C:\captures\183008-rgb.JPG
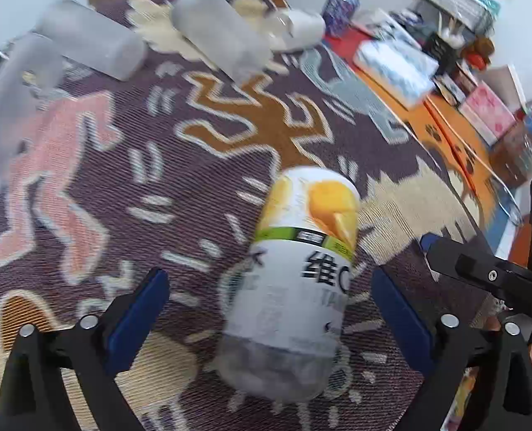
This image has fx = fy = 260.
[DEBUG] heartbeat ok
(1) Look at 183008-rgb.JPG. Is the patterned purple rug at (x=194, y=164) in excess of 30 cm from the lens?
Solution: no
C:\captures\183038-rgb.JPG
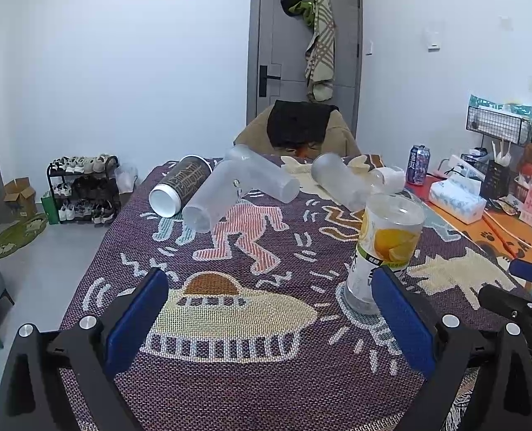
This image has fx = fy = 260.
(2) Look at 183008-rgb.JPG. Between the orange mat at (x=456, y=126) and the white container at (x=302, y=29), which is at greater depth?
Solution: the orange mat
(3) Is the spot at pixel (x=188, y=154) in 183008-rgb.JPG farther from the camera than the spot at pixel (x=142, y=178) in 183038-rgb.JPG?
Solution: no
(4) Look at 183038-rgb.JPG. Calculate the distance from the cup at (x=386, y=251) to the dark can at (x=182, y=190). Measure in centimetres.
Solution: 35.6 cm
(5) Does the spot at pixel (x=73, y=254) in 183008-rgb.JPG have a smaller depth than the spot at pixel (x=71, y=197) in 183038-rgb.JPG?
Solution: yes
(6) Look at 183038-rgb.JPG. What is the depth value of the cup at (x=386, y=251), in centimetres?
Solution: 21.7 cm
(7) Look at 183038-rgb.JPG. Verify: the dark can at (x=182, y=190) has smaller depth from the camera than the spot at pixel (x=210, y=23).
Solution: yes
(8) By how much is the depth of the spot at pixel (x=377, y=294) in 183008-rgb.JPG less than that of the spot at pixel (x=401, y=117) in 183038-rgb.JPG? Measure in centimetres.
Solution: 123.5 cm
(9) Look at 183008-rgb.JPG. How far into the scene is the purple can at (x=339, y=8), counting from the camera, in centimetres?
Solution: 36.9 cm
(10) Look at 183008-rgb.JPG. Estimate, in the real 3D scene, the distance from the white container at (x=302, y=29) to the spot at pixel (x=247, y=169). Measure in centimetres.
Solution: 25.6 cm
